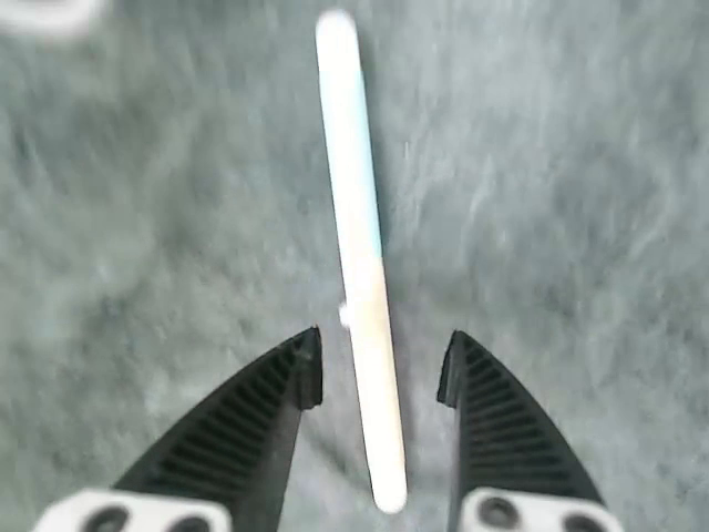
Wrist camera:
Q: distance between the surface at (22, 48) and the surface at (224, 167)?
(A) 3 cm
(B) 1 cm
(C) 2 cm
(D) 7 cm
D

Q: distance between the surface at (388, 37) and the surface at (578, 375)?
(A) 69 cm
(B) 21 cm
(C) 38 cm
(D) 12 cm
D

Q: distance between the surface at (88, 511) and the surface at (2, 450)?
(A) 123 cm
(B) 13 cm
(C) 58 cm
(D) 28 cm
B

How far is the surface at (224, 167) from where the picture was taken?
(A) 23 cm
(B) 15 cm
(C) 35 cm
B

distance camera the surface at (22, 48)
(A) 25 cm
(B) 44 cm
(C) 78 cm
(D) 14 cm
D

